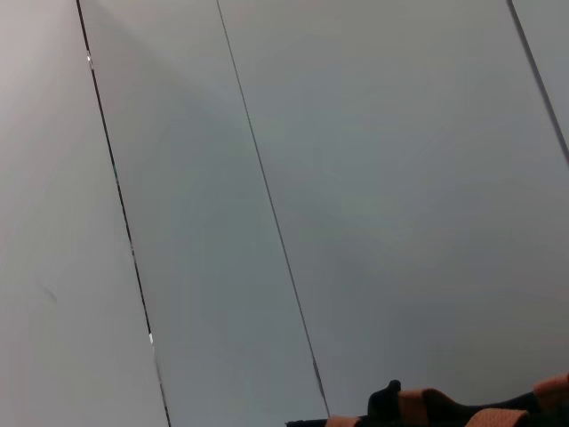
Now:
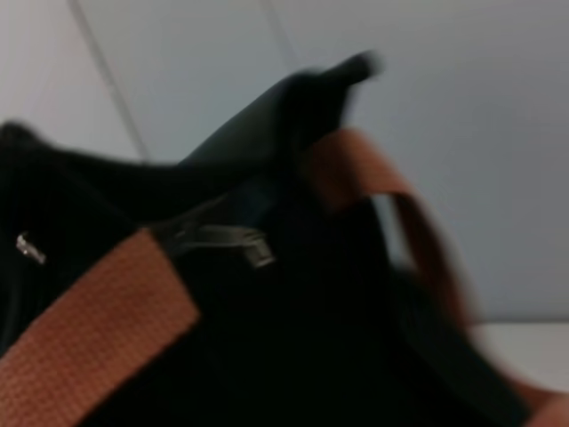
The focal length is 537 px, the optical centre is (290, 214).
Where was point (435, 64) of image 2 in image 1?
[387, 311]
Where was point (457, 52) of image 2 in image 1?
[403, 306]
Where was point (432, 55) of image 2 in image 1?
[385, 304]
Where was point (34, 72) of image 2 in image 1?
[63, 254]
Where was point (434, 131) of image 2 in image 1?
[384, 361]
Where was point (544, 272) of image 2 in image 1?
out of view
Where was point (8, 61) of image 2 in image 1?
[44, 244]
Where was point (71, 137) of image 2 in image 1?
[79, 311]
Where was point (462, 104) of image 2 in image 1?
[406, 345]
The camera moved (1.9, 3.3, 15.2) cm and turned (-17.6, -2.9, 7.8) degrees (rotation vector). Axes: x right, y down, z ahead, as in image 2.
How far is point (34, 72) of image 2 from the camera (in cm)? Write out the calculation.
Same point in image 1: (63, 254)
Lens distortion: small
With the camera's turn undone = (63, 254) rotated by (17.6, 2.9, -7.8) degrees = (87, 117)
Disparity in x = 87 - 34 = 53 px
Pixels from centre = 87 - 290 = -203 px
Depth = (focal length * move right - pixels from centre * move ahead) / disparity = (537 * 1.9 - (-203) * 15.2) / 53 = (1020.3 - (-3085.6)) / 53 = 4105.9 / 53 = 77.5 cm
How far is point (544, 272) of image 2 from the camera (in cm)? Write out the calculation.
Same point in image 1: out of view, so can't triangulate
Estimated depth ≈ 51.5 cm
